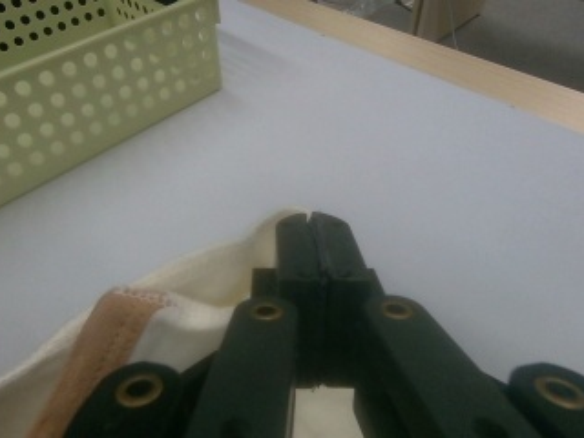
(1) Find the depth of the spot at 506,176.
Solution: about 0.27 m
(2) Give me the range from the camera to the spot at 552,57.
Solution: about 1.74 m
(3) Out of the spot at 413,61 and the spot at 548,187, which one is the farther away?
Solution: the spot at 413,61
